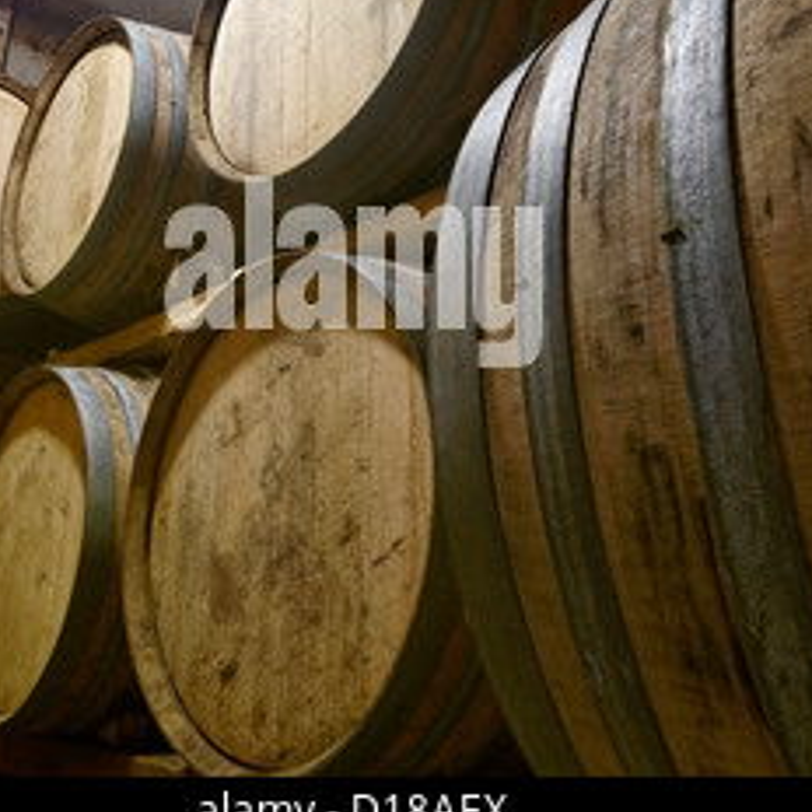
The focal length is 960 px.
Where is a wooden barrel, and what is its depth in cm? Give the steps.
Pixel: (299, 547)
Endpoints: (264, 267), (330, 771)
Size in pixels = sqrt((330 - 264)**2 + (771 - 267)**2) = 508 px
Actual size ~ 61.8 cm
Depth = focal length * actual size / size in pixels = 960 * 61.8 / 508 = 116.8 cm
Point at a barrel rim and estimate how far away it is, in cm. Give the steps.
Pixel: (425, 603)
Endpoints: (243, 274), (327, 771)
Size in pixels = sqrt((327 - 243)**2 + (771 - 274)**2) = 504 px
Actual size ~ 52.6 cm
Depth = focal length * actual size / size in pixels = 960 * 52.6 / 504 = 100.2 cm
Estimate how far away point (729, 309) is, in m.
0.676
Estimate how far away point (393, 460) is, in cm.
109.1
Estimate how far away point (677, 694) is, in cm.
72.1
